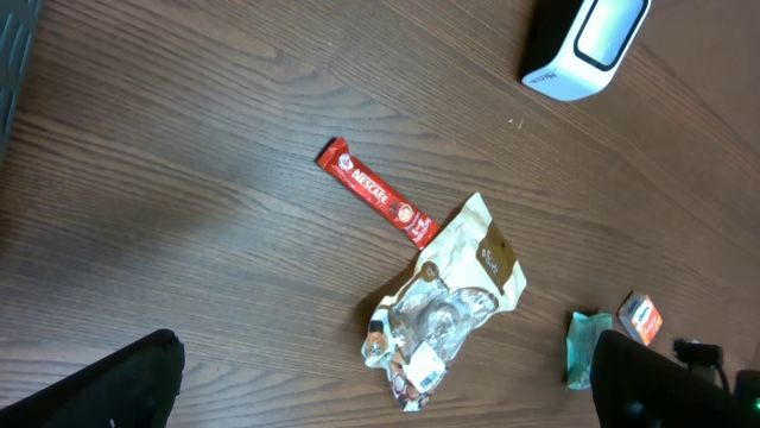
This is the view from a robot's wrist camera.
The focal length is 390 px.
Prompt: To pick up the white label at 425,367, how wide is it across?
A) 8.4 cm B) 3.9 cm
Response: B) 3.9 cm

